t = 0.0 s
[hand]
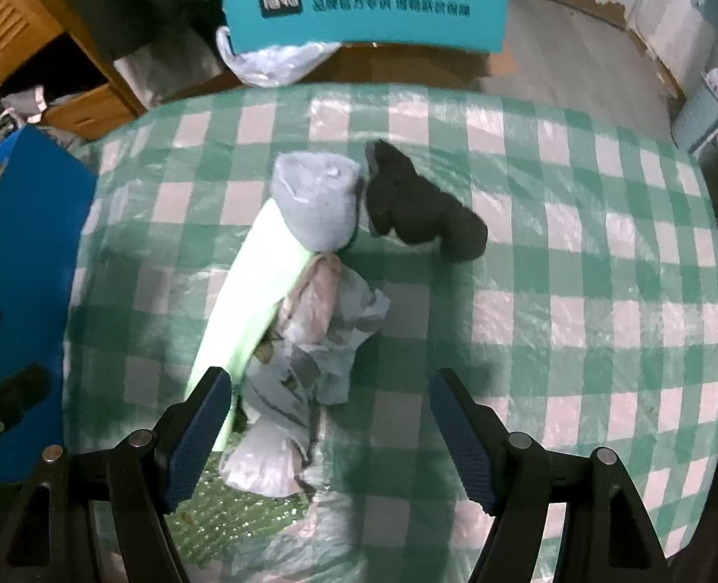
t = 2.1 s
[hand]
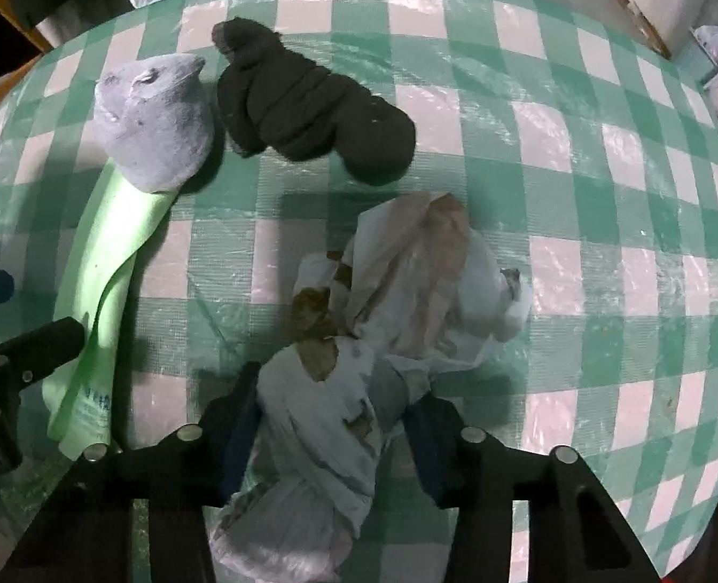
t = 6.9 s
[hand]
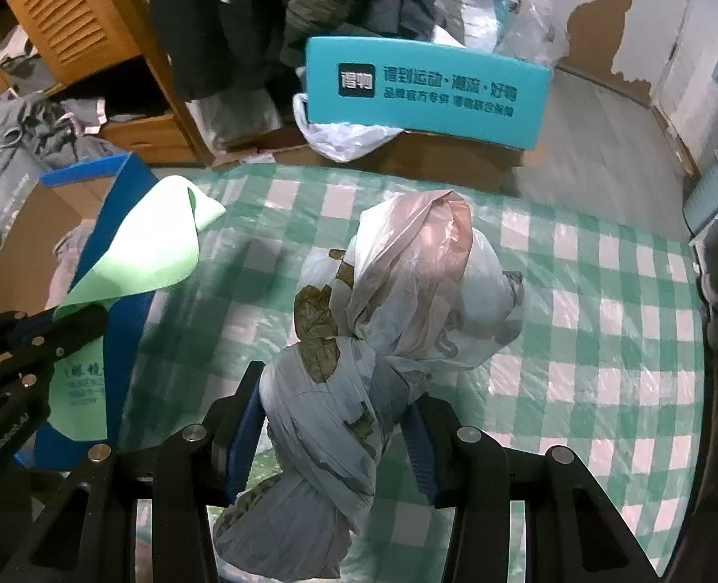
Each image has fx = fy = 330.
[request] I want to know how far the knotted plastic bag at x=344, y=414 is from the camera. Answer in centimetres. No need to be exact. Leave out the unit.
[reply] 9
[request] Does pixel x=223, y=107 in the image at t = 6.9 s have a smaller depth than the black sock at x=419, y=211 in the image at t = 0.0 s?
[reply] No
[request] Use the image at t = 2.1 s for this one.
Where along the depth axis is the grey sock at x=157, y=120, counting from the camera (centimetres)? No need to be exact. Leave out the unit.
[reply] 9
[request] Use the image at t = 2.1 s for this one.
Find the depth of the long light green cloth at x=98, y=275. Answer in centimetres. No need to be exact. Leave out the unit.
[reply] 11
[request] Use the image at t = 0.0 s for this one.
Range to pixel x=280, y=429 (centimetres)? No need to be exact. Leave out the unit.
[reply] 16
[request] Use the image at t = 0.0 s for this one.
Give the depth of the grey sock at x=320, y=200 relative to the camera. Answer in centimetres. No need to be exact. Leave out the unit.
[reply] 18
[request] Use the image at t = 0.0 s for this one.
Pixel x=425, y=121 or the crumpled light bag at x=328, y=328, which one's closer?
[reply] crumpled light bag at x=328, y=328
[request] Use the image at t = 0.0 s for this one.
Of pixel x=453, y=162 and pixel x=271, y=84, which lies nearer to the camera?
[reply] pixel x=453, y=162
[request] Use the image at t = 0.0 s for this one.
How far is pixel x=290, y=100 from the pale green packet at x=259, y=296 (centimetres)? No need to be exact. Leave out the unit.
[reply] 16
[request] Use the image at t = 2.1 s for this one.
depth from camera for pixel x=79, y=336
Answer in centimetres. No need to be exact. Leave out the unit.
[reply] 10
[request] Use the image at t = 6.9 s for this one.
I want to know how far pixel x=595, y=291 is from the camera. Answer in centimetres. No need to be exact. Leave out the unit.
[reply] 28
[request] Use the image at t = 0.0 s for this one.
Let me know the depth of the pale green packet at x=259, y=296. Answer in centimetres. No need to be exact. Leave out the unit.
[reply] 19
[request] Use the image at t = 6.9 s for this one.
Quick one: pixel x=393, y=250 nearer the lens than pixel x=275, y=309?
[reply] Yes
